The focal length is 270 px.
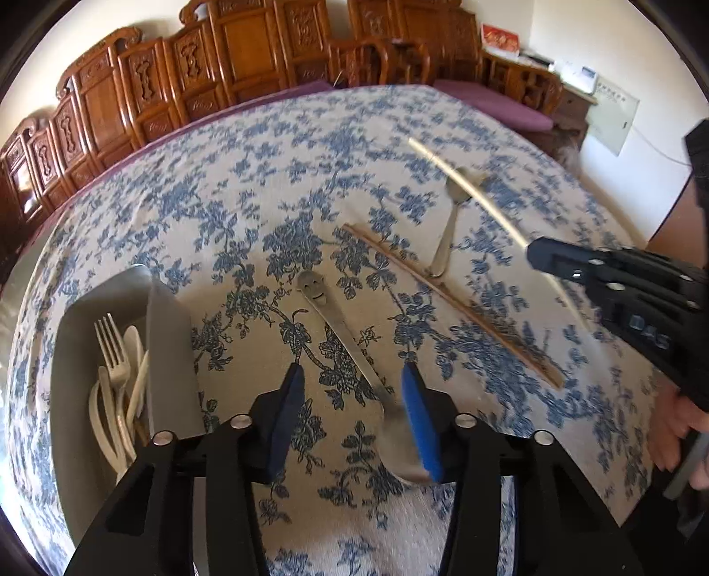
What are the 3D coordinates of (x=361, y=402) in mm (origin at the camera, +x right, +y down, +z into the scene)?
(4, 58, 150)

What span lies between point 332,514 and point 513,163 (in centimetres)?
42.4

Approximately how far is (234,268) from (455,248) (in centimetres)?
18.1

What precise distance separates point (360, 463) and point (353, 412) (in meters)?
0.030

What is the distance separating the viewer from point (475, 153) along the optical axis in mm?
300

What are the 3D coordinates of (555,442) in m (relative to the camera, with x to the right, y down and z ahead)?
(0.060, 0.042, 0.057)

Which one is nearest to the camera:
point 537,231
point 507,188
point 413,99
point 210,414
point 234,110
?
point 210,414

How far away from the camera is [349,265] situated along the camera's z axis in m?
0.202

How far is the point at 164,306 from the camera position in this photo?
0.142 m

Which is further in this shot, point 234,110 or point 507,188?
point 234,110

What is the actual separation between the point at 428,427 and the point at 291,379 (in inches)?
2.08

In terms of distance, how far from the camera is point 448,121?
14.40 inches

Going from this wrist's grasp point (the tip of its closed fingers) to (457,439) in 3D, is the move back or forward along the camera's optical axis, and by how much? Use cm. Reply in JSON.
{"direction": "back", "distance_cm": 6.2}

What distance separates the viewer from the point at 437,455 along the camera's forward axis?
0.216ft

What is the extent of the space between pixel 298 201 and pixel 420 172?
0.137 metres

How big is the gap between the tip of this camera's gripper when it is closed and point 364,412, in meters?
0.033

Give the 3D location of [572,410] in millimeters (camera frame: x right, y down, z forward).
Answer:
(152, 76, 132)

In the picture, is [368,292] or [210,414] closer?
[210,414]

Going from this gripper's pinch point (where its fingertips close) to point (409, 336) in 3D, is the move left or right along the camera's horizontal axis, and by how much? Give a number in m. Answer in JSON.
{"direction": "right", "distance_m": 0.035}

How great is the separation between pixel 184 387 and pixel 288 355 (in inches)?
2.77

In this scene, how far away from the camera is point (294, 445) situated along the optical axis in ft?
0.450

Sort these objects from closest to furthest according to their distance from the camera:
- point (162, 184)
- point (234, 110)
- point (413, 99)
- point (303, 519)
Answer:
1. point (303, 519)
2. point (162, 184)
3. point (413, 99)
4. point (234, 110)

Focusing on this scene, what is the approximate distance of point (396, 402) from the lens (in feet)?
0.487

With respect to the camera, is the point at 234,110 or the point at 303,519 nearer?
the point at 303,519

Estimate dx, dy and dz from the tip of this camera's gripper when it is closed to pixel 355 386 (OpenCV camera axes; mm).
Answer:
(1, 15, 25)

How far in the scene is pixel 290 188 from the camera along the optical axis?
26.0cm

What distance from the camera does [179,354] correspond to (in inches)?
5.71
